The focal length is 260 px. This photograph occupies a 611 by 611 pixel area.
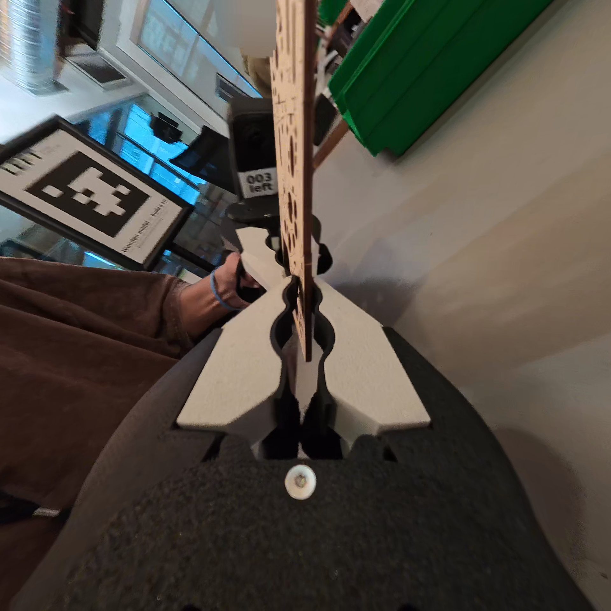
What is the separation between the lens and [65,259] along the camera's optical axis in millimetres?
3701

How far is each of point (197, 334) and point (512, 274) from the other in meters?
0.402

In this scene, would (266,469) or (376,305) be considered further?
(376,305)

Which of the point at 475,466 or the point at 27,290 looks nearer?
the point at 475,466

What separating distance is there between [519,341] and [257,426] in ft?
0.458

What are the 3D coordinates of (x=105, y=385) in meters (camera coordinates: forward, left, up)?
(0.290, 0.226, -0.091)

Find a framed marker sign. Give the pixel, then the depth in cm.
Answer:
(89, 195), 53.3 cm

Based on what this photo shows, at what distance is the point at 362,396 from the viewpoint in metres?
0.070

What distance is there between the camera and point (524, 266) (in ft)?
0.487

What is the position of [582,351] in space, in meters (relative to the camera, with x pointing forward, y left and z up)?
(0.113, -0.122, -0.020)

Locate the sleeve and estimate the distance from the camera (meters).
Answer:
(82, 330), 0.307 meters

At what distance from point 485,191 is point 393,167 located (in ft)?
0.533

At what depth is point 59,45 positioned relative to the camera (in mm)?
3012

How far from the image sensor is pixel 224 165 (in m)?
1.227

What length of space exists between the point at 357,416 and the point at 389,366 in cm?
2.1

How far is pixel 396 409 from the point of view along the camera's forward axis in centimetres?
6.7

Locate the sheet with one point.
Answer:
(294, 132)

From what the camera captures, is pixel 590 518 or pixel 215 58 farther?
pixel 215 58

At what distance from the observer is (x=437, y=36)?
24.7cm

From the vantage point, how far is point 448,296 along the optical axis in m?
0.178
